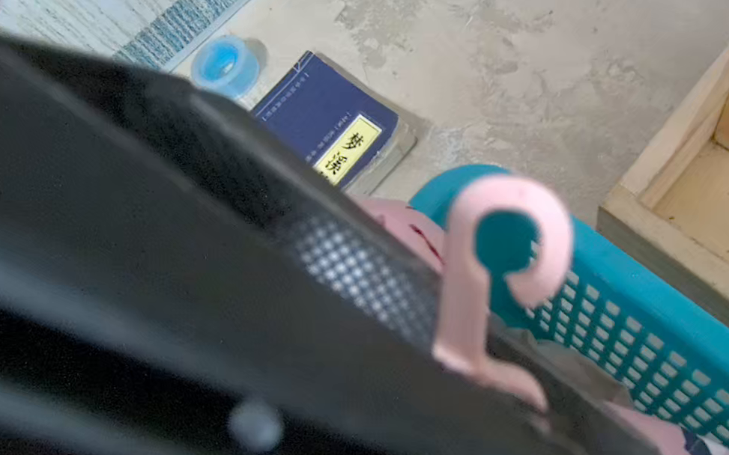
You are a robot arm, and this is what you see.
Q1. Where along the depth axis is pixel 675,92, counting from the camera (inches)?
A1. I'd estimate 12.3 in.

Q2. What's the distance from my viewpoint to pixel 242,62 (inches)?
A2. It's roughly 18.6 in from the lens.

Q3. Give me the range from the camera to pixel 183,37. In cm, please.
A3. Estimated at 59.0 cm.

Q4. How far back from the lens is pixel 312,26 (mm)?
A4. 466 mm from the camera.

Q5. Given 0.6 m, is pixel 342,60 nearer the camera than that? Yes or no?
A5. yes

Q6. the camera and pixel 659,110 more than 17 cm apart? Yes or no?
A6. yes

